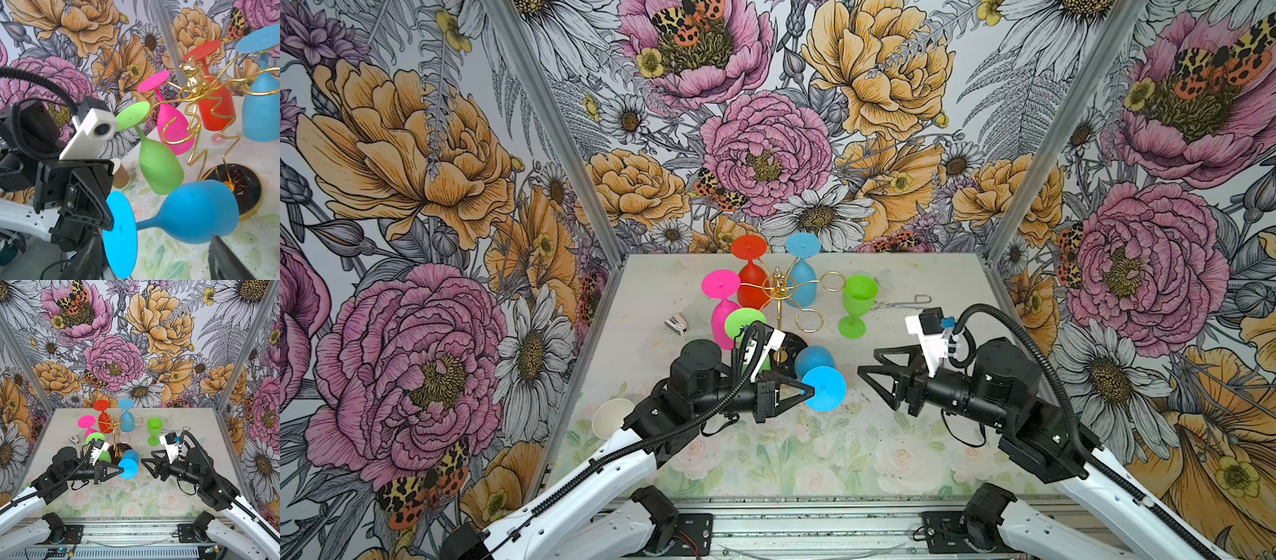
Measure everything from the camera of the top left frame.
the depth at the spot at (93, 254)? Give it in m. ~0.078 m
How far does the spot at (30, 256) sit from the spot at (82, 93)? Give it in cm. ~61.1 cm
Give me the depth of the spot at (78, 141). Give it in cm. ~21.6 cm
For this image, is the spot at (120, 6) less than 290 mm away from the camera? No
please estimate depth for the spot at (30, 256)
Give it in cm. ~63.4 cm
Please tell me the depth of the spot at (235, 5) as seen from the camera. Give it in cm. ~52.9 cm
